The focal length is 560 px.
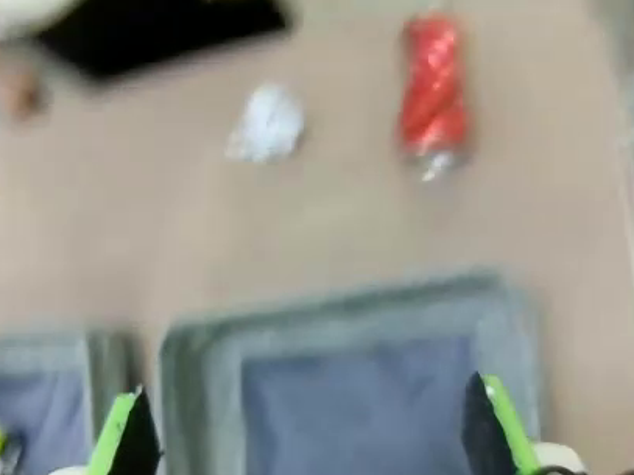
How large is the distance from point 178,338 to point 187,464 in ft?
0.352

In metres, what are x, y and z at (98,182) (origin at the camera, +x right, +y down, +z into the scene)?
(-0.246, -0.063, 0.613)

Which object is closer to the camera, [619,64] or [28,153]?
[28,153]

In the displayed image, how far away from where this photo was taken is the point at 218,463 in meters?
0.470

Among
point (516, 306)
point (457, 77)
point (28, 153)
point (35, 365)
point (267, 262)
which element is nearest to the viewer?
point (516, 306)

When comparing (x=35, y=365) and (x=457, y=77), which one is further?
(x=35, y=365)

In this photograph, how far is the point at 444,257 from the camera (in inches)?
18.50

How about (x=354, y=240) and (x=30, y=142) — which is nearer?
(x=354, y=240)

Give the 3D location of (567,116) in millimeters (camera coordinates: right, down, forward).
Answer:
(221, -107, 461)

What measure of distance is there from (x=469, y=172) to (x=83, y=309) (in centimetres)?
41.8

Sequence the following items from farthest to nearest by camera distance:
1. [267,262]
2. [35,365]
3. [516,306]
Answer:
[35,365]
[267,262]
[516,306]

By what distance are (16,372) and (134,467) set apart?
0.560 meters

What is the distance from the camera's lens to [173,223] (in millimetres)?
565

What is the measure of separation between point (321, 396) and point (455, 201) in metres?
0.199

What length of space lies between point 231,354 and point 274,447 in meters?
0.092

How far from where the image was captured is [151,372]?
1.737 feet

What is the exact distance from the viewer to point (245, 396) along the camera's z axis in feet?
1.592

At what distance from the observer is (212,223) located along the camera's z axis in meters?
0.551

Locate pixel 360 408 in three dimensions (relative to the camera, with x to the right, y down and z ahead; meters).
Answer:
(0.037, 0.140, 0.453)

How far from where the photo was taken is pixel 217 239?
21.45 inches

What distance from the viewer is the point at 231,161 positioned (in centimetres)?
56.1

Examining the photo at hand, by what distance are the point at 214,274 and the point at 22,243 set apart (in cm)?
28.0

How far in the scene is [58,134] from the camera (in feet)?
2.154
